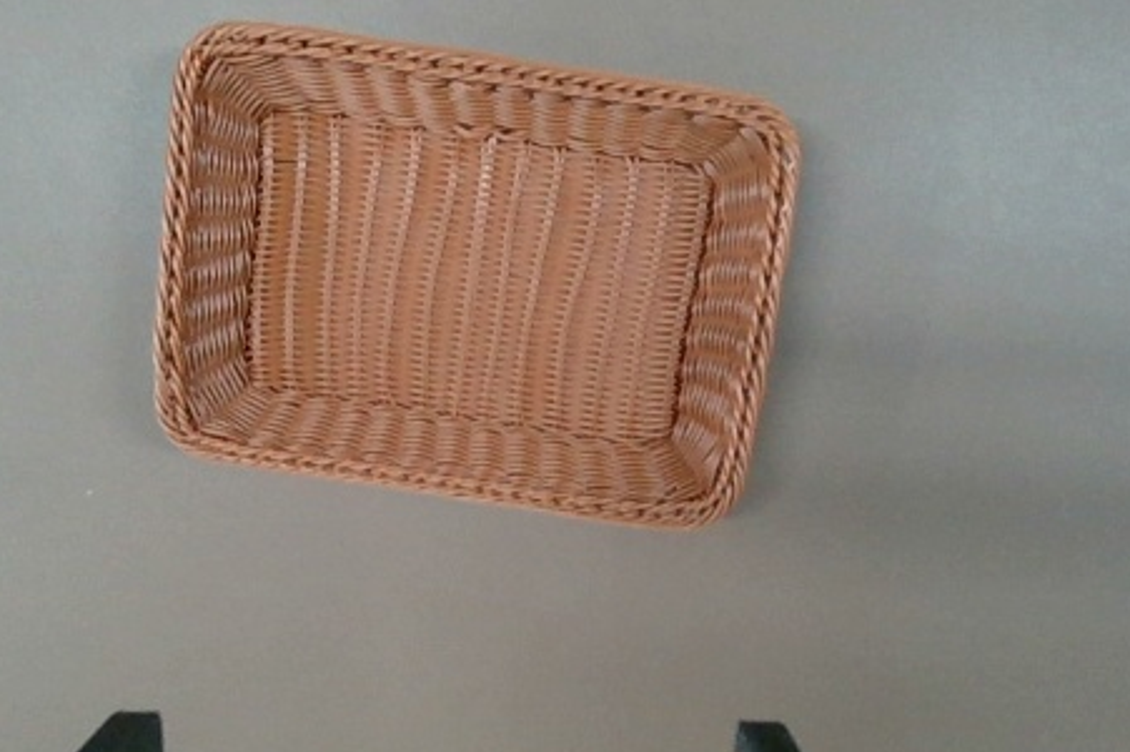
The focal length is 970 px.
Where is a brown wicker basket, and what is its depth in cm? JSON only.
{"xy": [484, 276], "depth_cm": 59.9}
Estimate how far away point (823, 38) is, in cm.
57.2
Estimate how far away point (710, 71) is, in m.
0.577
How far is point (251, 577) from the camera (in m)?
0.644
